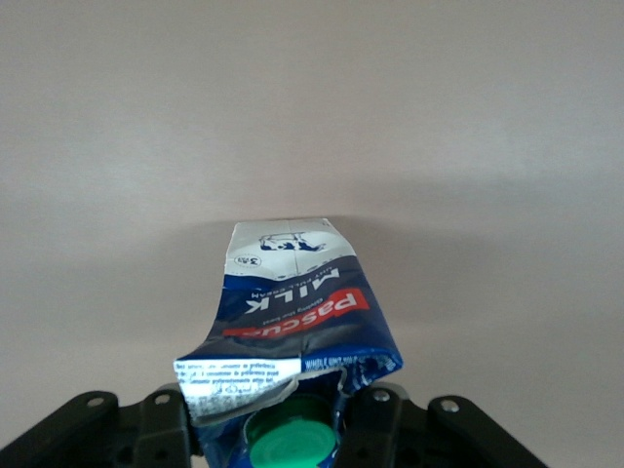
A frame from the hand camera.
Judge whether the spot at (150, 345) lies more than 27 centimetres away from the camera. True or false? True
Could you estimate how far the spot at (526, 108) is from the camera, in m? 0.356 metres
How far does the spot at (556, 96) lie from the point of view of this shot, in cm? 35.5 centimetres
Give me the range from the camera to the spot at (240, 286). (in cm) 15.3 centimetres
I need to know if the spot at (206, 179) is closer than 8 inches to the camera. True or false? False
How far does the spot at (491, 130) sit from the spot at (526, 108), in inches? 1.5 inches
